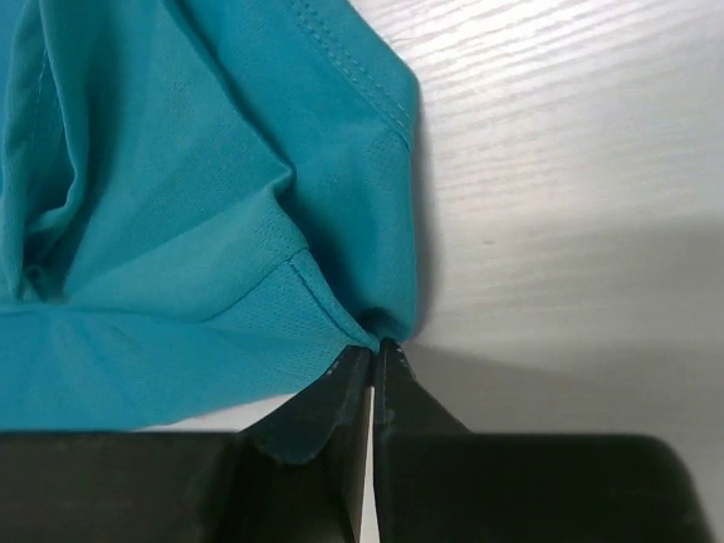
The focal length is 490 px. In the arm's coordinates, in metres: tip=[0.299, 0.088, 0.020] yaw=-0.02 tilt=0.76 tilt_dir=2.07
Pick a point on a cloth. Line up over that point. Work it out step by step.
Cloth: at (181, 180)
Going straight down, the gripper lands at: (387, 346)
Offset right in the picture ≈ -0.074 m
Offset up in the picture ≈ 0.051 m
Picture right, in the arm's axes = (cos(yaw), sin(yaw)) = (cos(-0.02), sin(-0.02)) = (1.000, -0.020)
Picture up, in the arm's axes = (-sin(yaw), cos(yaw)) = (0.020, 1.000)
Move = offset right · picture right + offset up · picture up = -0.074 · (1.000, -0.020) + 0.051 · (0.020, 1.000) = (-0.073, 0.052) m
Target = tip + move = (0.299, 0.088) + (-0.073, 0.052) = (0.226, 0.140) m
Length of the move = √((-0.073)² + 0.052²) = 0.090 m
Already lined up (within 0.02 m)? 0.090 ≥ 0.02, so no
